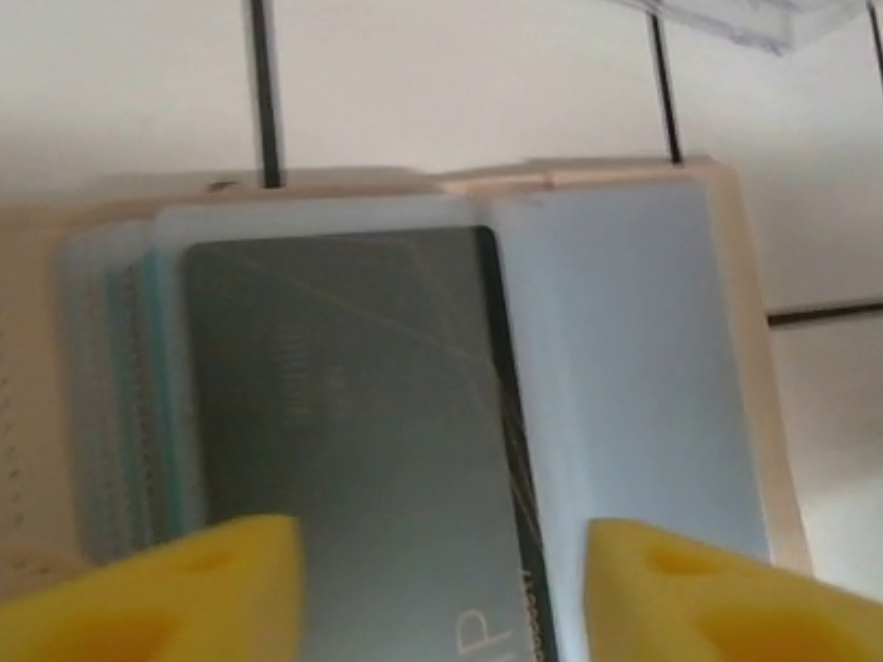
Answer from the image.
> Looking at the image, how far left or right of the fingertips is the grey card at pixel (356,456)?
Around 12mm left.
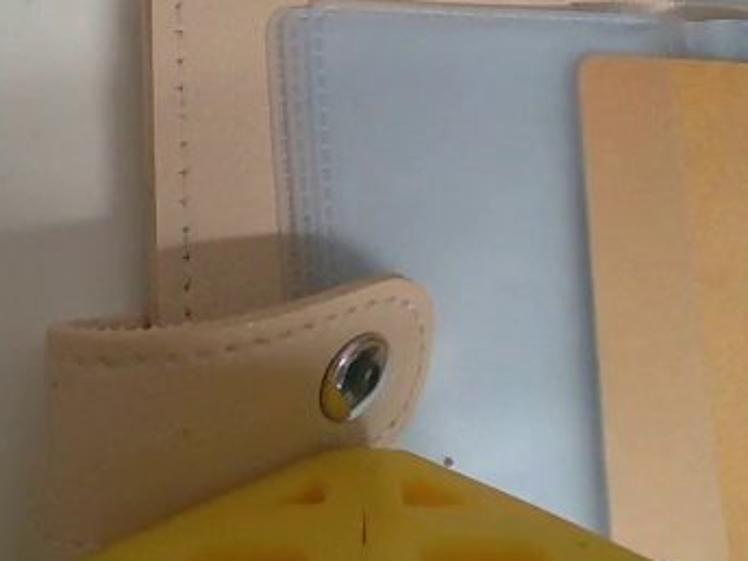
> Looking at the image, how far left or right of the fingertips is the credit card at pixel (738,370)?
Around 51mm right.
